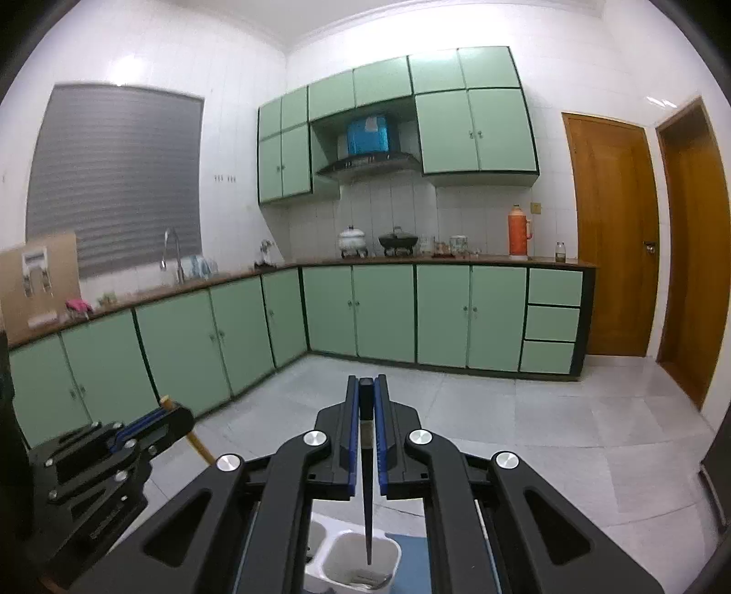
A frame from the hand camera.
Query: Okay, the surface at (460, 153) versus the surface at (466, 193): which one's closer to the camera?
Result: The surface at (460, 153)
Query: Which is at less depth: the surface at (244, 359) or the surface at (293, 117)?
Result: The surface at (244, 359)
Query: Give me the range from the camera to the surface at (429, 178). A rough figure will do.
Result: 6 ft
Query: From the camera, how far is the surface at (300, 258)? A rough figure will do.
Result: 9 ft
